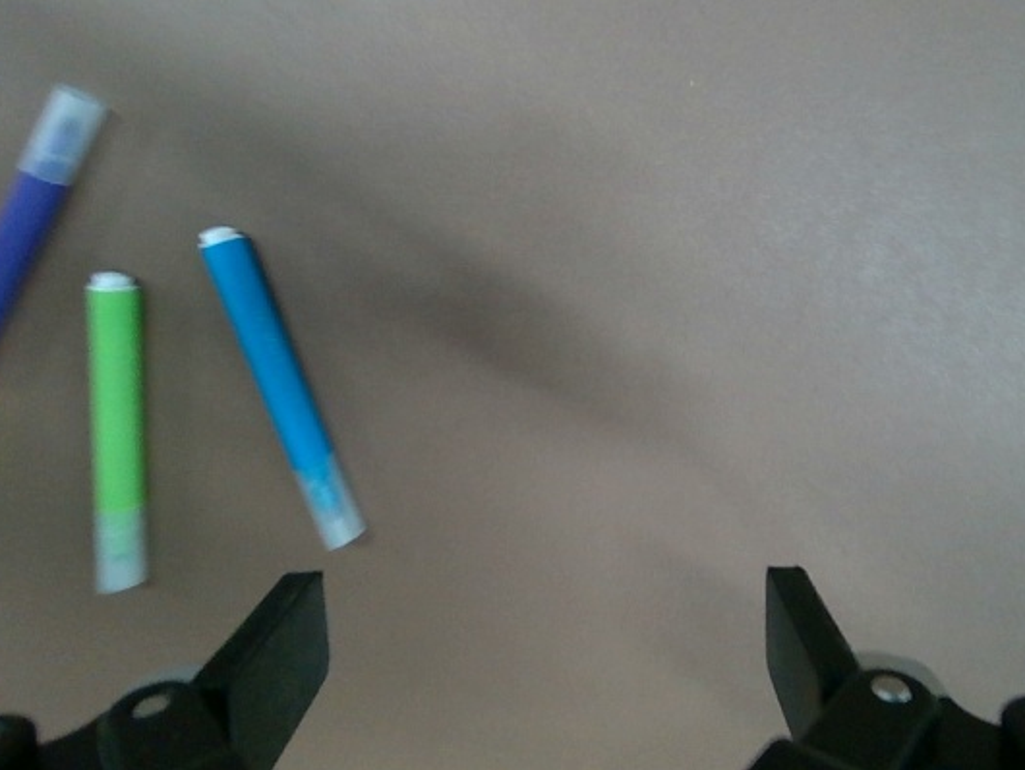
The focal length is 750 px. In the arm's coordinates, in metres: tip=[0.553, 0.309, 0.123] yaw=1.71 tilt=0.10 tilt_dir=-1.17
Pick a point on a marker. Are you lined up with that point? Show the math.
Marker: pixel (233, 264)
Where the gripper would land: (597, 419)
Error right in the picture ~ -0.135 m
Error up in the picture ~ 0.062 m
Picture right, in the arm's axes = (cos(yaw), sin(yaw)) = (cos(1.71), sin(1.71)) = (-0.139, 0.990)
Picture up, in the arm's axes = (-sin(yaw), cos(yaw)) = (-0.990, -0.139)
Move = error right * picture right + error up * picture up = -0.135 * (-0.139, 0.990) + 0.062 * (-0.990, -0.139) = (-0.043, -0.142) m
Target = tip + move = (0.553, 0.309) + (-0.043, -0.142) = (0.510, 0.167) m
Distance to move = sqrt((-0.043)**2 + (-0.142)**2) = 0.148 m
Lined up (within 0.02 m)? 0.148 >= 0.02, so no
